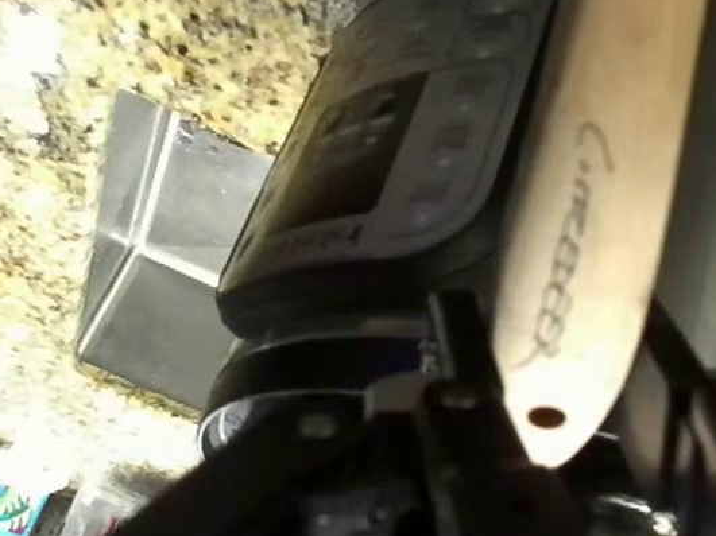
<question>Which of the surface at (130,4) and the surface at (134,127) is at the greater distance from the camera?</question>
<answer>The surface at (134,127) is further.</answer>
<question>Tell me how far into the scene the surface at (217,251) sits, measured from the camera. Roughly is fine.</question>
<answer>Depth: 983 mm.</answer>
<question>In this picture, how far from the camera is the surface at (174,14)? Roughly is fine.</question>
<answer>444 mm, roughly.</answer>
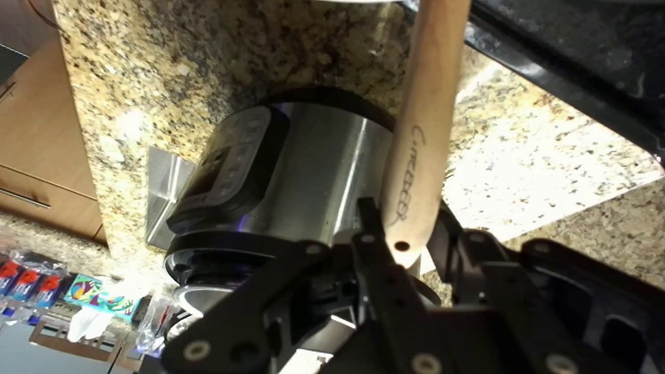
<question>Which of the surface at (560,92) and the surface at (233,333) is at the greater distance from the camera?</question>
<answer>The surface at (560,92) is further.</answer>
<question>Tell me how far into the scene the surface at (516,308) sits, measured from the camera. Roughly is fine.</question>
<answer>Depth: 87 mm.</answer>
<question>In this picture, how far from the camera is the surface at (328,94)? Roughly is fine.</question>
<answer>365 mm, roughly.</answer>
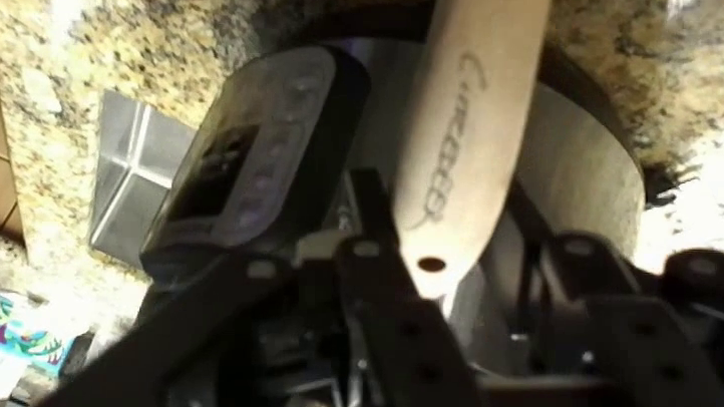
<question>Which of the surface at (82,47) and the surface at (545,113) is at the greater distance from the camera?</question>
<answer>The surface at (82,47) is further.</answer>
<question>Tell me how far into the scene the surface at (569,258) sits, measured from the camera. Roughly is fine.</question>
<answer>Depth: 129 mm.</answer>
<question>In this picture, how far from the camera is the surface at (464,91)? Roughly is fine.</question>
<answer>136 mm, roughly.</answer>
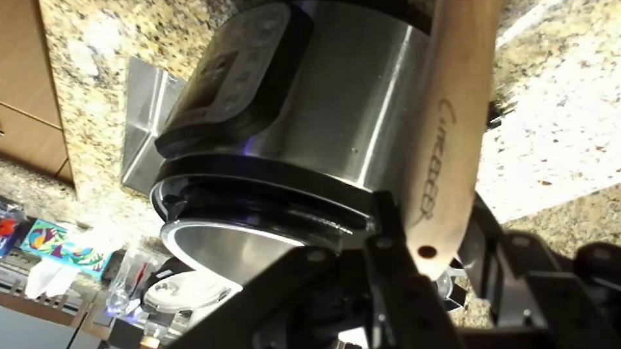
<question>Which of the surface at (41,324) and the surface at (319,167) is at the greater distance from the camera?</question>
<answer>The surface at (41,324) is further.</answer>
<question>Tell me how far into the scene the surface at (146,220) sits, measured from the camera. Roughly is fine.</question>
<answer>Depth: 1131 mm.</answer>
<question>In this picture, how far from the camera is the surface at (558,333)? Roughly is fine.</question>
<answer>83 mm, roughly.</answer>
